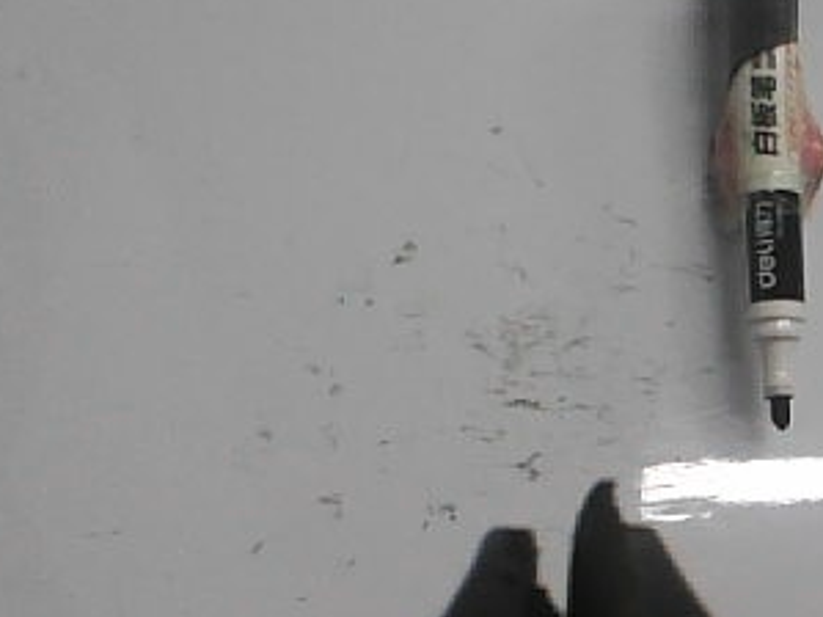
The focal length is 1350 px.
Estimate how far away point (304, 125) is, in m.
0.359
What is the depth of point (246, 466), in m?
0.342
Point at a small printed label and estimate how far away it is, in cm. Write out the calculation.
Position in the image: (774, 210)
Endpoints: (772, 190), (777, 298)
Size in the image = √((777 − 772)² + (298 − 190)²) = 108 px
Physical size ≈ 2.7 cm
Distance from the camera = focal length × physical size ÷ size in the image = 1350 × 2.7 ÷ 108 = 33.8 cm
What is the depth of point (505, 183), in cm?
35.8
